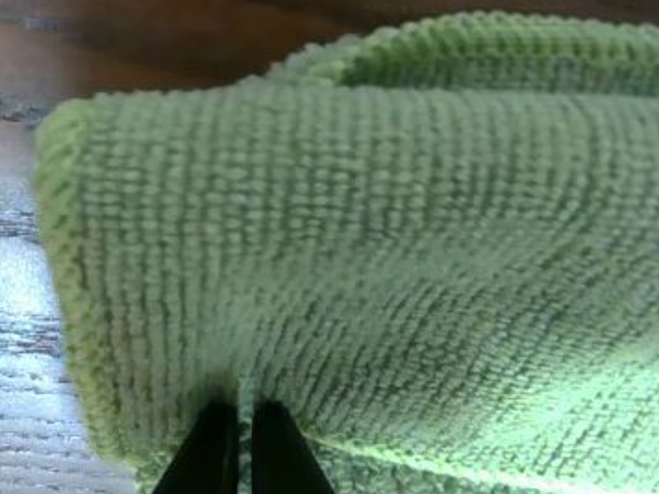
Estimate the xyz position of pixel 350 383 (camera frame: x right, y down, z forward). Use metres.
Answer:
(0.003, 0.019, 0.085)

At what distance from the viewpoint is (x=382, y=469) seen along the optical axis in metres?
0.10

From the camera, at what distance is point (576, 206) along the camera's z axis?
0.07 m

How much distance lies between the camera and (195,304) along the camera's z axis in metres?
0.07

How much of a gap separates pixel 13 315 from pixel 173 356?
2.8cm

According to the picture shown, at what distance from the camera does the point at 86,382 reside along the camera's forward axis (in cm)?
7.9

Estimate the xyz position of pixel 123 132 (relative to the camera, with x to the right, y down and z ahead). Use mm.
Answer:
(-22, -12, 62)

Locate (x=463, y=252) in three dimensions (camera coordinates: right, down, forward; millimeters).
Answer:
(15, 1, 73)

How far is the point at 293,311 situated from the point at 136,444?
0.04 metres

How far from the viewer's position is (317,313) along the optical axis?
7.6cm

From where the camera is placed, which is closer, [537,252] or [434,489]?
[537,252]

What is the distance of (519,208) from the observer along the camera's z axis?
0.228ft

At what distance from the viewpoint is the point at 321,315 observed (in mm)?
77

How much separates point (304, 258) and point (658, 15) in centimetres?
5.5

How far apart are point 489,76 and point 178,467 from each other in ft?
0.20

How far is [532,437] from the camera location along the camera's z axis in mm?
95

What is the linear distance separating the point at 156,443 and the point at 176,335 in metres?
0.03

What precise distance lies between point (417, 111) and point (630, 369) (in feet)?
0.15

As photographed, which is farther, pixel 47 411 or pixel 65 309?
pixel 47 411

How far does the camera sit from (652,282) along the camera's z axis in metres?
0.08
